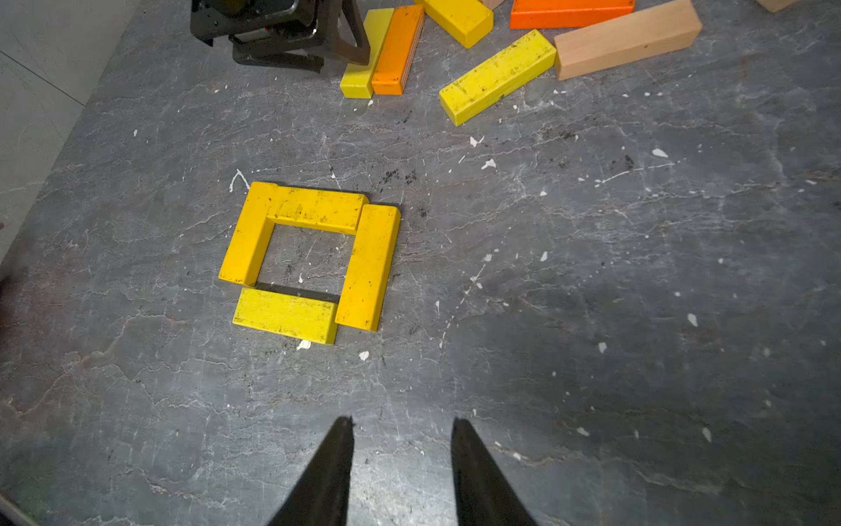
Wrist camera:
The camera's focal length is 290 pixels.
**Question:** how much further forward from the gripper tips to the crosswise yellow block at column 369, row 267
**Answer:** approximately 0.132m

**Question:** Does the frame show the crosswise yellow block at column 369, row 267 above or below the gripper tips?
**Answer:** above

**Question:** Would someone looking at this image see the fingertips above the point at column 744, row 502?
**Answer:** yes

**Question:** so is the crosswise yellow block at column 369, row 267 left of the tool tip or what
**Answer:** yes

